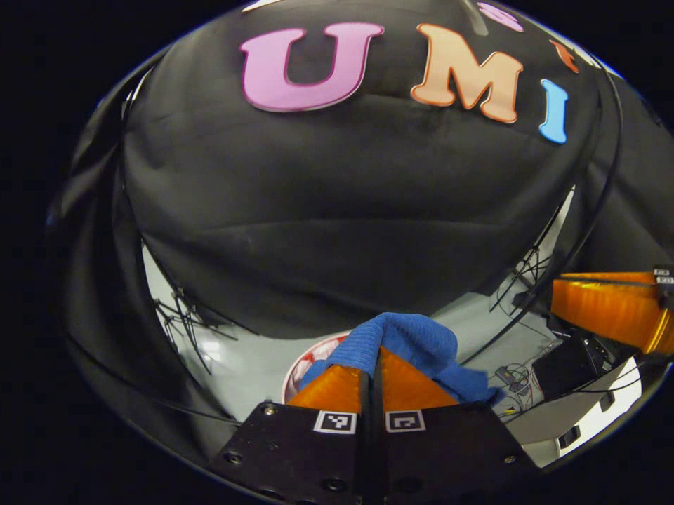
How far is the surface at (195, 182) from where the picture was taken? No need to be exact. about 42 cm
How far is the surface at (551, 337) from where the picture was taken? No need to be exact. about 74 cm
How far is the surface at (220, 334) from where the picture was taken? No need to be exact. about 98 cm
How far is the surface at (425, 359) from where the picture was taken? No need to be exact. about 14 cm
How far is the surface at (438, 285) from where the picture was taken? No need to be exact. about 72 cm
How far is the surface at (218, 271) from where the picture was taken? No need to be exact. about 59 cm
